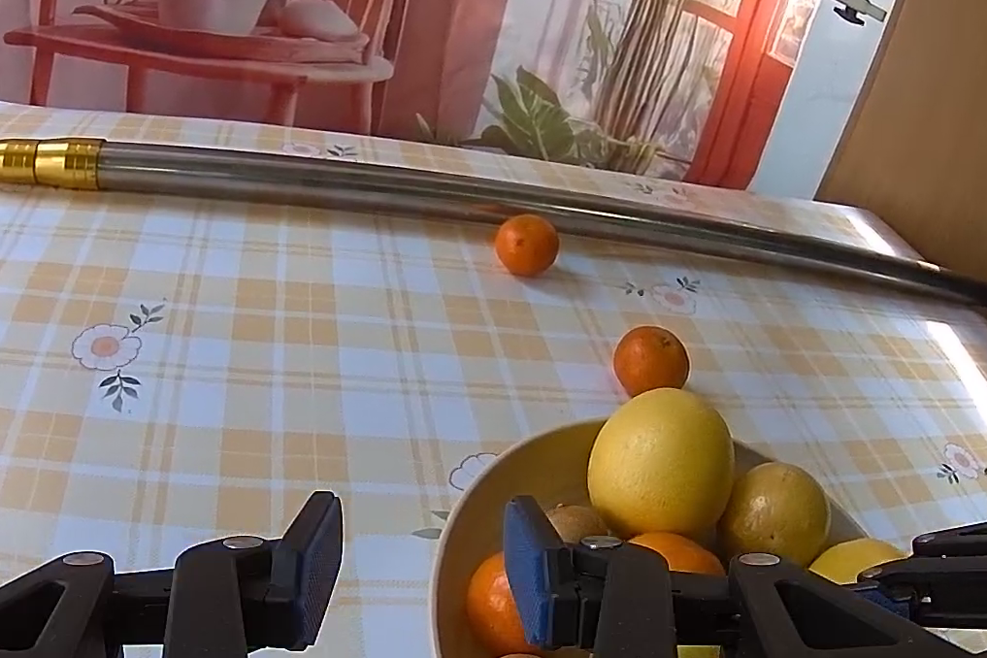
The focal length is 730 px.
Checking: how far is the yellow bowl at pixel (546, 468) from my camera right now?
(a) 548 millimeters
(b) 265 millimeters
(b)
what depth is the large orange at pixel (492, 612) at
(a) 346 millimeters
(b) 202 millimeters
(b)
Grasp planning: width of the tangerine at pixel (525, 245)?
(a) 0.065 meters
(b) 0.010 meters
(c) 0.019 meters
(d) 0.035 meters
(d)
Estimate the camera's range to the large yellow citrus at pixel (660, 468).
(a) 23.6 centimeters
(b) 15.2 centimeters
(a)
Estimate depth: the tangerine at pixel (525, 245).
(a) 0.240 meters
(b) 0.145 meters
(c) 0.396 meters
(c)
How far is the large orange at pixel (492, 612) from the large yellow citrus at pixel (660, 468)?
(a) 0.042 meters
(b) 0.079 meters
(b)
